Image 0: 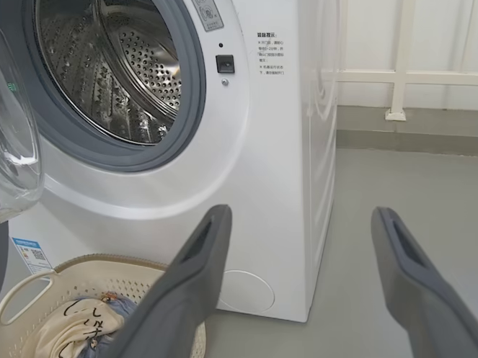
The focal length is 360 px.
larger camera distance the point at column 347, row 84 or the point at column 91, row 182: The point at column 347, row 84
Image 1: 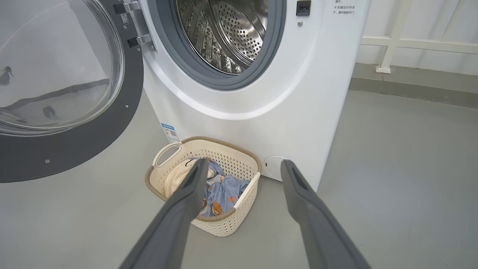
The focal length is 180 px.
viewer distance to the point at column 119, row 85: 0.431 m
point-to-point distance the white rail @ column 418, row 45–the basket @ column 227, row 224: 1.118 m
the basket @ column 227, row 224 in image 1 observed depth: 0.374 m
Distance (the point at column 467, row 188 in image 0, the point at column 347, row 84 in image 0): 0.530 m
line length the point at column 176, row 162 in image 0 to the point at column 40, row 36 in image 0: 0.278 m
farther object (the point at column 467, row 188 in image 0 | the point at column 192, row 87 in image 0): The point at column 467, row 188 in image 0
